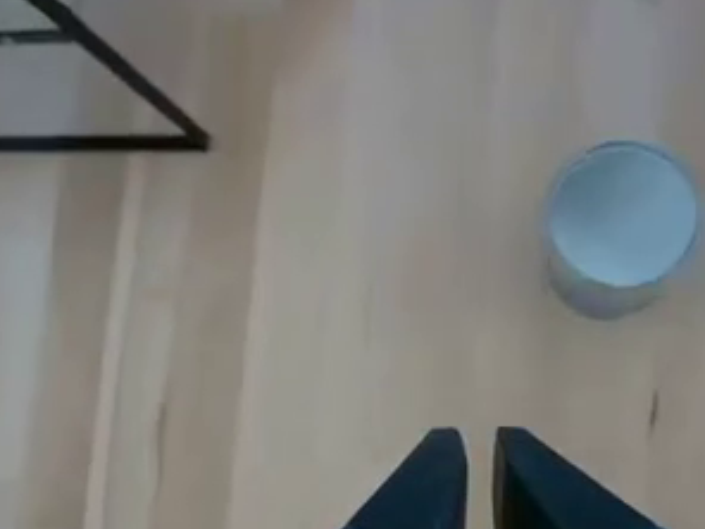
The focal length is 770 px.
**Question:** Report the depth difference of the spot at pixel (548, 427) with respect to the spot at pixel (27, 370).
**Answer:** About -3.3 inches.

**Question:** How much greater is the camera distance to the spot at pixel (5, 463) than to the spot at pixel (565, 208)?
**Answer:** About 5.7 inches.

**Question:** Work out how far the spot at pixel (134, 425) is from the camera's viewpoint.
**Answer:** About 18.8 inches.

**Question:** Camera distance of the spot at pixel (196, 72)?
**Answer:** About 20.5 inches.

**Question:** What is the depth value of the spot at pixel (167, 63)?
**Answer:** About 20.7 inches.

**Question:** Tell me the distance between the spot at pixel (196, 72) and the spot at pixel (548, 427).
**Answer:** About 12.5 inches.

